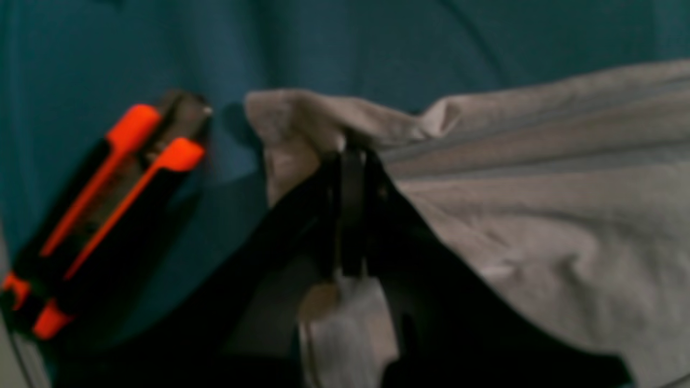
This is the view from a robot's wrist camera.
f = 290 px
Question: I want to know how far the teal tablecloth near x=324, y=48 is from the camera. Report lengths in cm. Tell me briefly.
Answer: The teal tablecloth near x=324, y=48 sits 11.3 cm from the camera.

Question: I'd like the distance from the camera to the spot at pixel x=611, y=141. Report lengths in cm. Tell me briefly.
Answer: From the viewpoint of this photo, the spot at pixel x=611, y=141 is 10.6 cm away.

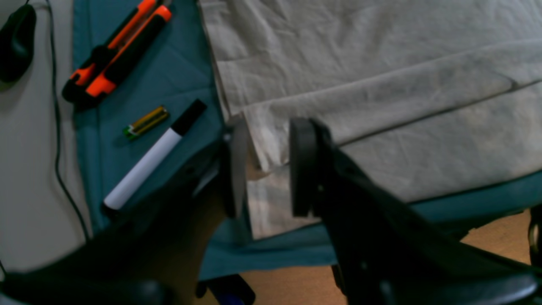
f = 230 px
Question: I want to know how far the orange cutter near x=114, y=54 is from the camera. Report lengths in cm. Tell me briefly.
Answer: The orange cutter near x=114, y=54 sits 24.1 cm from the camera.

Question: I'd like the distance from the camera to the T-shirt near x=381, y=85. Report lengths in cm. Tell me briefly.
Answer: From the viewpoint of this photo, the T-shirt near x=381, y=85 is 22.6 cm away.

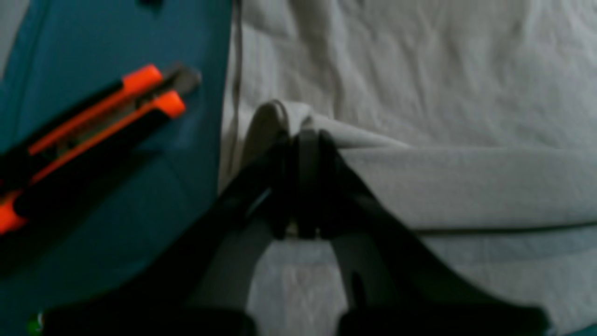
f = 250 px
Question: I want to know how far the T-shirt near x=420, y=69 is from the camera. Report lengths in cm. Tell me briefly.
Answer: The T-shirt near x=420, y=69 sits 16.9 cm from the camera.

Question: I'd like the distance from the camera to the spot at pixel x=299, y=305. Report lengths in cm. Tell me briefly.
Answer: From the viewpoint of this photo, the spot at pixel x=299, y=305 is 14.1 cm away.

